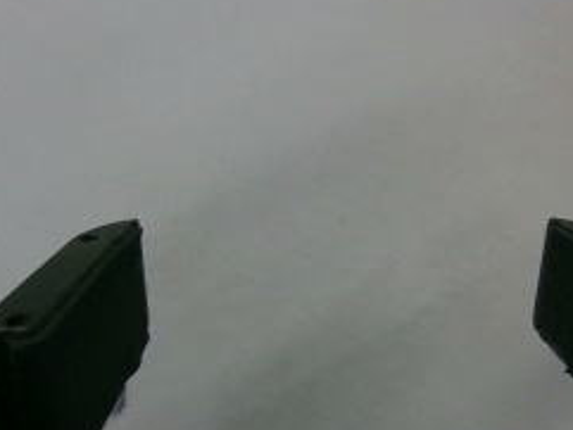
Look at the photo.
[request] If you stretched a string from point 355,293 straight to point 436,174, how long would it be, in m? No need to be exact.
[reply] 0.05 meters
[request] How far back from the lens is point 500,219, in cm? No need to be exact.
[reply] 15 centimeters
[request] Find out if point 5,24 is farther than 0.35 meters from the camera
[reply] No
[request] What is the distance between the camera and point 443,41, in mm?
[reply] 189 millimeters
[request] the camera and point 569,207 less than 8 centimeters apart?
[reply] No
